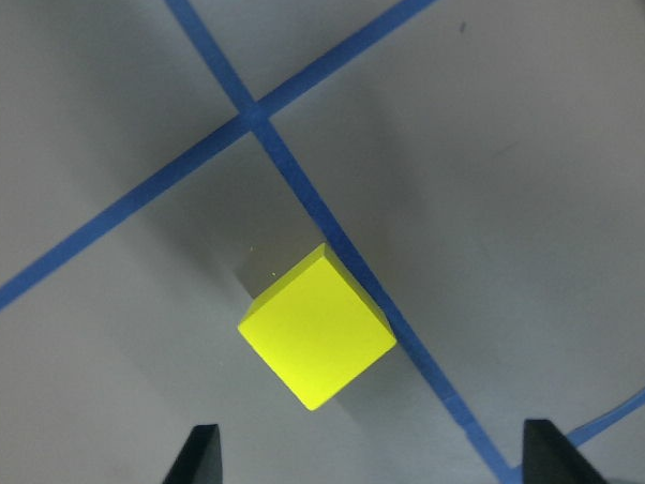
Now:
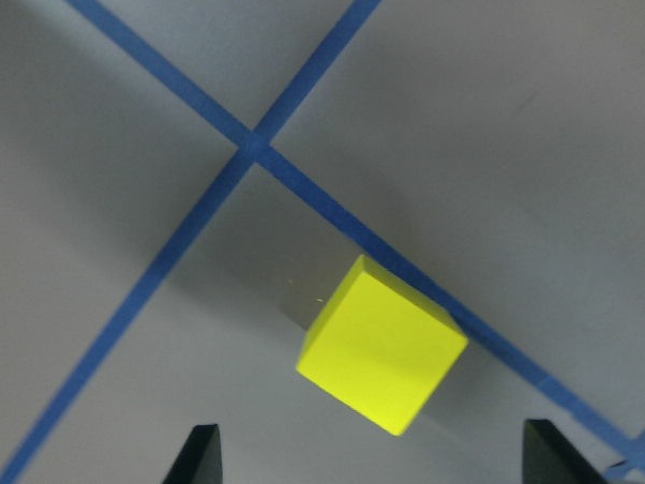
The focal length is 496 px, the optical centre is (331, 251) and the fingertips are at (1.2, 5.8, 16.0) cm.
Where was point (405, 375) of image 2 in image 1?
[332, 358]
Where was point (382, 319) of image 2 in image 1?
[326, 303]
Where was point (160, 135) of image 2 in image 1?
[168, 79]
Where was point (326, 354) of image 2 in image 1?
[266, 322]
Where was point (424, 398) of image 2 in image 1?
[343, 384]
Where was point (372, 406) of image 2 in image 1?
[296, 378]
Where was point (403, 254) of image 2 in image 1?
[360, 253]
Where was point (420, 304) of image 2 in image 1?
[364, 300]
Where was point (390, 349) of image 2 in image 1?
[326, 332]
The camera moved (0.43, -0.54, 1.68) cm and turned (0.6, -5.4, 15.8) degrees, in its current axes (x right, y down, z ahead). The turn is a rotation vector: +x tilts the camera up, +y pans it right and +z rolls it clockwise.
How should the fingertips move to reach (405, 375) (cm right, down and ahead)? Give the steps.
Same point in image 1: (332, 358)
Lens distortion: small
Without the rotation = (332, 358) rotated by (-0.6, 5.4, -15.8) degrees = (409, 353)
Disparity in y = 353 − 375 = -22 px
Pixels from centre = 353 − 251 = 102 px
Depth = (focal length × move down − pixels from centre × move ahead) ÷ disparity = (496 × (-0.54) − 102 × 1.68) ÷ (-22) = (-267.84 − 171.36) ÷ (-22) = -439.2 ÷ (-22) = 20.0 cm
Right of the camera = (x − centre x) × depth ÷ focal length = (405 − 331) × 20.0 ÷ 496 = 3.0 cm
Down from the camera = (y − centre y) × depth ÷ focal length = (375 − 251) × 20.0 ÷ 496 = 5.0 cm
Offset = (right, down, depth) − fingertips = (3.0, 5.0, 20.0) − (1.2, 5.8, 16.0) = (1.8, -0.8, 4.0) cm
Between the fingers? no
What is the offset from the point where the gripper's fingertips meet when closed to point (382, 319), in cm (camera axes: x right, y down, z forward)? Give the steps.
Same point in image 1: (326, 303)
Lens distortion: small
Without the rotation = (326, 303) rotated by (-0.6, 5.4, -15.8) degrees = (387, 301)
Disparity in y = 301 − 319 = -18 px
Pixels from centre = 301 − 251 = 50 px
Depth = (focal length × move down − pixels from centre × move ahead) ÷ disparity = (496 × (-0.54) − 50 × 1.68) ÷ (-18) = (-267.84 − 84) ÷ (-18) = -351.84 ÷ (-18) = 19.5 cm
Right of the camera = (x − centre x) × depth ÷ focal length = (382 − 331) × 19.5 ÷ 496 = 2.0 cm
Down from the camera = (y − centre y) × depth ÷ focal length = (319 − 251) × 19.5 ÷ 496 = 2.7 cm
Offset = (right, down, depth) − fingertips = (2.0, 2.7, 19.5) − (1.2, 5.8, 16.0) = (0.8, -3.1, 3.5) cm
Between the fingers? no
